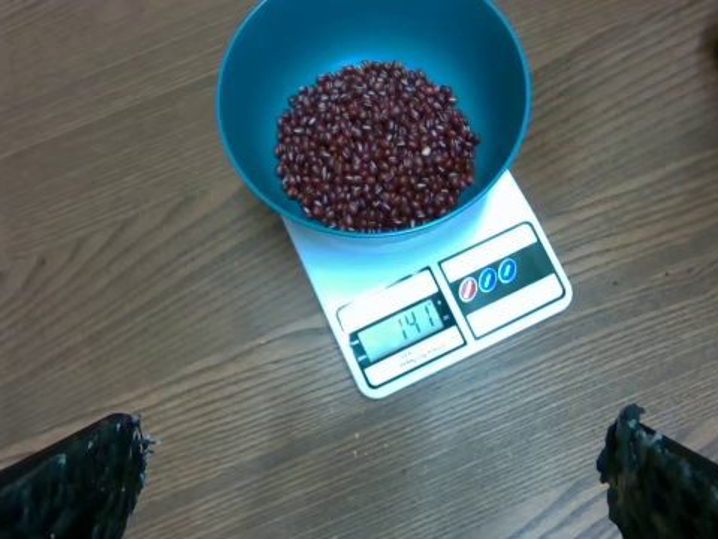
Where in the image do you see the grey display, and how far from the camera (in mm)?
(409, 325), 311 mm

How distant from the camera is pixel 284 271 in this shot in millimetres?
344

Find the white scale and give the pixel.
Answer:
[500, 306]

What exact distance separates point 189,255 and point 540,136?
27.1cm

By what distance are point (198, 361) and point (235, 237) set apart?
9.0cm

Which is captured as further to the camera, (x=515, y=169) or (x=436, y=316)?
(x=515, y=169)

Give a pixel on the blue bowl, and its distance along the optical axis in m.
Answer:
[247, 90], 0.287 m

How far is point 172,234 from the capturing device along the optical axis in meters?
0.36

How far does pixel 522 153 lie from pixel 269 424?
0.26 m

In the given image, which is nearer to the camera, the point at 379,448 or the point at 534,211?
the point at 379,448

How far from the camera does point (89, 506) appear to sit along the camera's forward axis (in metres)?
0.08

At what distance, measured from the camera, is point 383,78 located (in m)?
0.32

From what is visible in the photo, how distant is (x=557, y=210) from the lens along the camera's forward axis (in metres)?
0.34

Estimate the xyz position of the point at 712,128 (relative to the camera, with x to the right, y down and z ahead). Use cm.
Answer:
(26.2, -10.5, 34.5)

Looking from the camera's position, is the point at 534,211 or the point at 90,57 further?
the point at 90,57

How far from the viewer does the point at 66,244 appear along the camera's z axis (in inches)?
14.25

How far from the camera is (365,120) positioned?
31.0 cm

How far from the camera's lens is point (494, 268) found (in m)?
0.31

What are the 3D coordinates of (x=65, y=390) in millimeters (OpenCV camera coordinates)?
(-198, 82, 335)

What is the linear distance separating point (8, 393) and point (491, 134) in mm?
363
